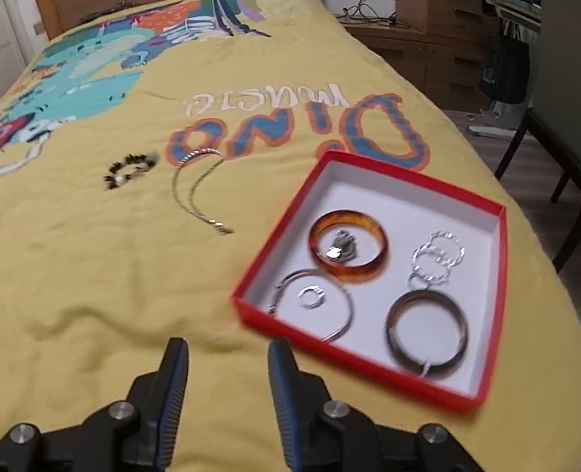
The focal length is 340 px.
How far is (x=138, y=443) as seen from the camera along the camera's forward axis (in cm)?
5.8

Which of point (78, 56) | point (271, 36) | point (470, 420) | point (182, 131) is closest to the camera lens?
point (470, 420)

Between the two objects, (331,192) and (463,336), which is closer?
(463,336)

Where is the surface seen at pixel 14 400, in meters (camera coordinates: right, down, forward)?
(-0.235, 0.144, 0.190)

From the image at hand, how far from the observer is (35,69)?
3.458ft

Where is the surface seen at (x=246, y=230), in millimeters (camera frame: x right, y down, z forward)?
(-43, -6, 329)

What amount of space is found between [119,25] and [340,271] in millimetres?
1517

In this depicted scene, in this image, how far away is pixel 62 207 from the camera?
1.194 feet

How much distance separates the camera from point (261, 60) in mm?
727

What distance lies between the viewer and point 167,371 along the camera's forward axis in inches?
3.37

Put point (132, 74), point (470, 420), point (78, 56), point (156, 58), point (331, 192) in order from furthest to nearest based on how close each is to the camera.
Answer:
point (78, 56), point (156, 58), point (132, 74), point (331, 192), point (470, 420)

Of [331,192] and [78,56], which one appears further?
[78,56]

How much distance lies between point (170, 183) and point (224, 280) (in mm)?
165

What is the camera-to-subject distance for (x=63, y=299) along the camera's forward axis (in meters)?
0.269

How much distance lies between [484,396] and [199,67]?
79.6 centimetres

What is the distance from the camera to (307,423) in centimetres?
7.2

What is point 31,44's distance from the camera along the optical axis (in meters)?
1.390

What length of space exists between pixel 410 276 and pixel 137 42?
124.8 cm

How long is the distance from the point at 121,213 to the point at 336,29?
1064 millimetres

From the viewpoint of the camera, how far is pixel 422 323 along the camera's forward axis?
0.259 metres

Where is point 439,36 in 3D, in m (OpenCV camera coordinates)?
(0.795, -0.991, 1.344)

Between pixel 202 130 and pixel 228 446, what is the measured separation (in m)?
0.417

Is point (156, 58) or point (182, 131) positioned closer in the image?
point (182, 131)
